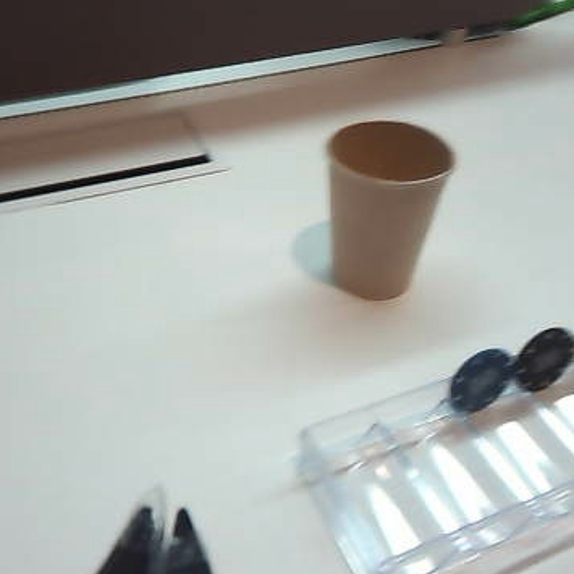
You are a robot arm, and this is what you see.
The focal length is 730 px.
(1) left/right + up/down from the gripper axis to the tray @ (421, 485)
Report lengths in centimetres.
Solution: 9.7 right, 18.9 down
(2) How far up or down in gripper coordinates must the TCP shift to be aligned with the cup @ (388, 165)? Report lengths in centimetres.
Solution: 10.2 down
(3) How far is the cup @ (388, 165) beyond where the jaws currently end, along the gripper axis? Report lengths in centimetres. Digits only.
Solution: 36.6
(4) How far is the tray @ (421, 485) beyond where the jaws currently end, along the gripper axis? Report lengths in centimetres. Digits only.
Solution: 18.6
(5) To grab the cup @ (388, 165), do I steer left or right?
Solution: right
